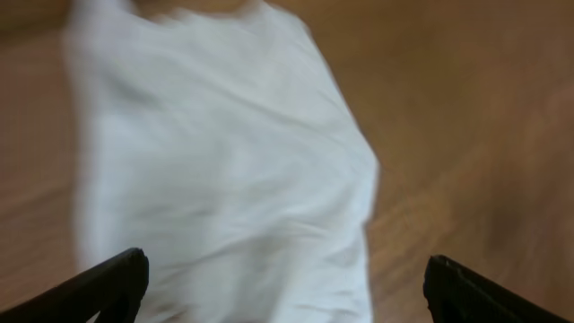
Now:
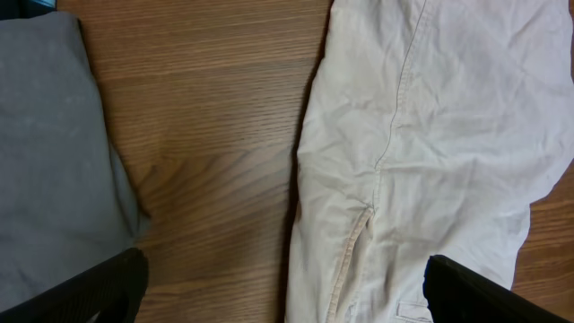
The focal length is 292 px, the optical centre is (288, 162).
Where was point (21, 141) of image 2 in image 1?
out of view
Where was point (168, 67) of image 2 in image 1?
out of view
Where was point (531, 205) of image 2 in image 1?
[364, 225]
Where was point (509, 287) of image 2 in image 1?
[371, 314]
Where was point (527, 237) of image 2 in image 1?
[370, 259]
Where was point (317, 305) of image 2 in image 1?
out of view
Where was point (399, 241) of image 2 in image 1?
out of view
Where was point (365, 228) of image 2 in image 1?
out of view
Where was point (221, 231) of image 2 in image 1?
out of view
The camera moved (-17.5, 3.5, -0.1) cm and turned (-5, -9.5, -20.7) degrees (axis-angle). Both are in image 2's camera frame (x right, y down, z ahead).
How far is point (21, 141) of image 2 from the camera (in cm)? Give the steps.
Same point in image 1: out of view, so can't triangulate
Estimated depth ≈ 24.9 cm
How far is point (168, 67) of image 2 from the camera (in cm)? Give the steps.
Same point in image 1: out of view, so can't triangulate
Estimated depth ≈ 29.9 cm
